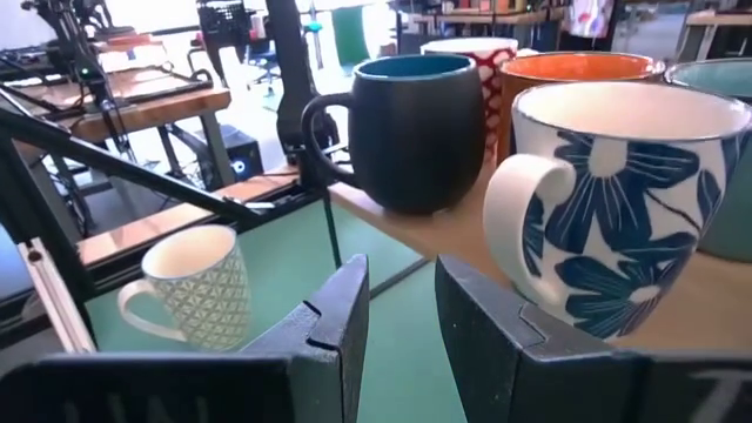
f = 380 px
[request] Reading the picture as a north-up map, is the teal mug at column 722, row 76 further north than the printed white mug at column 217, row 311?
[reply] yes
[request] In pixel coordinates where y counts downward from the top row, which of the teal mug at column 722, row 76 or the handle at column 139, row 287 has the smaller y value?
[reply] the teal mug
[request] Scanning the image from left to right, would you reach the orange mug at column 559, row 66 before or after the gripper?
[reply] after
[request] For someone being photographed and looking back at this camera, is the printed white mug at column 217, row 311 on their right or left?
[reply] right
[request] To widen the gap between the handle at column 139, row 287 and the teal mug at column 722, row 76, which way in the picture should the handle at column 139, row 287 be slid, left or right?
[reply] left
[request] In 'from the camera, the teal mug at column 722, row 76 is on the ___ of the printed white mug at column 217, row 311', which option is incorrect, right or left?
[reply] left
